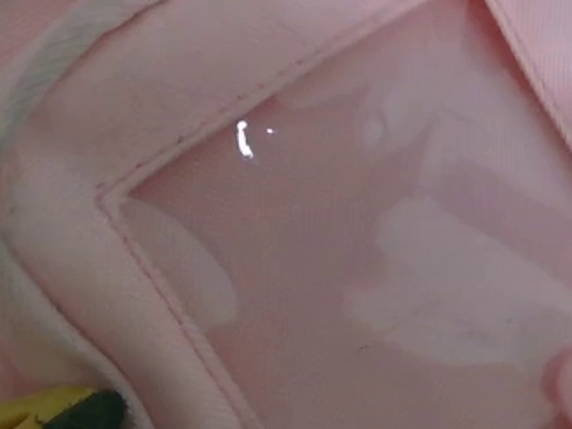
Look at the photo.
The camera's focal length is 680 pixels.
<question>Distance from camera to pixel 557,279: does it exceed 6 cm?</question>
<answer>yep</answer>
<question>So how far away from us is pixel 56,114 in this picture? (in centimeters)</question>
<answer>Estimated at 9.7 cm.</answer>
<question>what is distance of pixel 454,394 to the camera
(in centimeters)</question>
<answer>That's 11.4 cm.</answer>
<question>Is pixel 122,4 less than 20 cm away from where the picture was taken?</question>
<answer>yep</answer>
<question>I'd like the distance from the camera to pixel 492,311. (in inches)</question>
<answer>That's 4.5 in.</answer>
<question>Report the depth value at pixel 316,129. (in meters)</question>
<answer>Estimated at 0.107 m.</answer>
